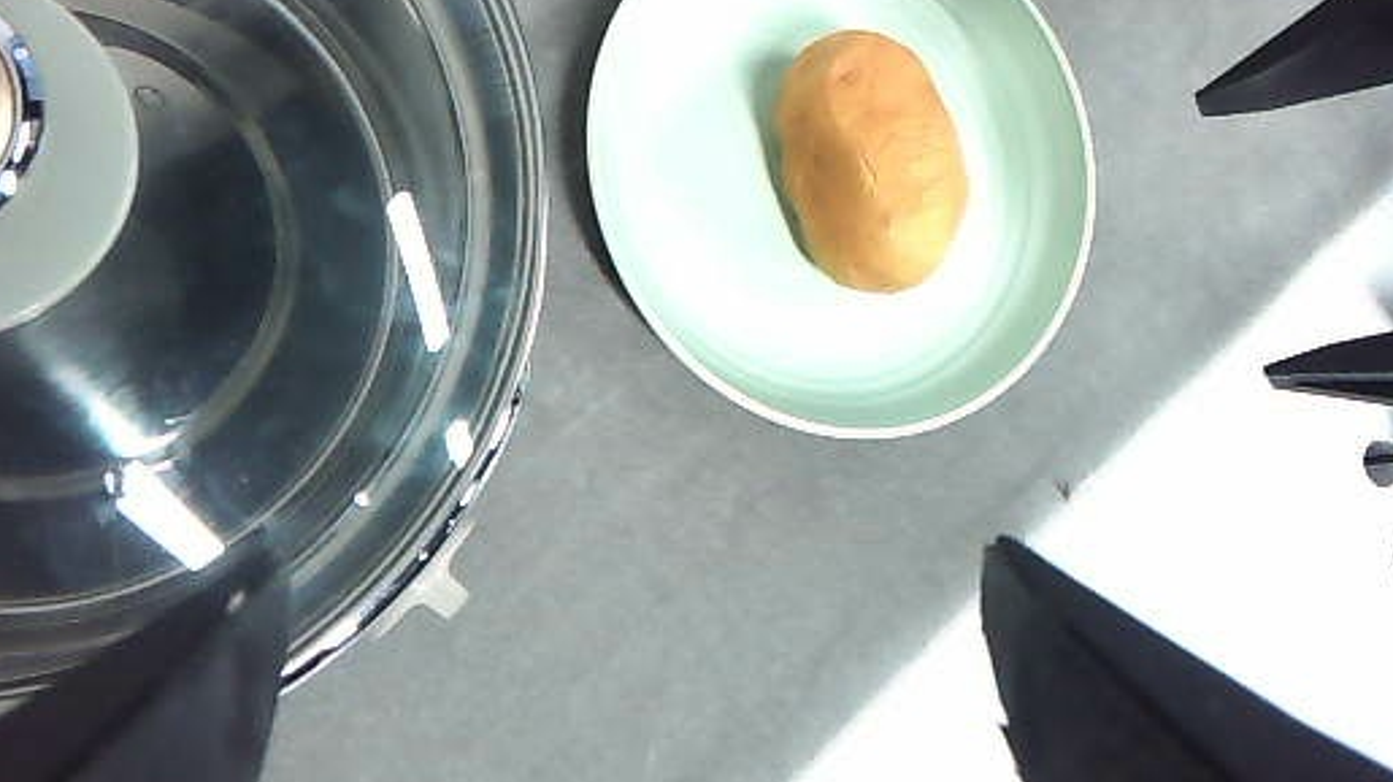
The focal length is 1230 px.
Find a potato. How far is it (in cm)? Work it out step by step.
Location: (875, 177)
Endpoints: (838, 32), (902, 287)
Size in pixels = sqrt((902 - 838)**2 + (287 - 32)**2) = 263 px
Actual size ~ 9.4 cm
Depth = focal length * actual size / size in pixels = 1230 * 9.4 / 263 = 44.0 cm
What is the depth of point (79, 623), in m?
0.308
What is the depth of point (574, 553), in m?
0.421
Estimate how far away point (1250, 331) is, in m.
0.519
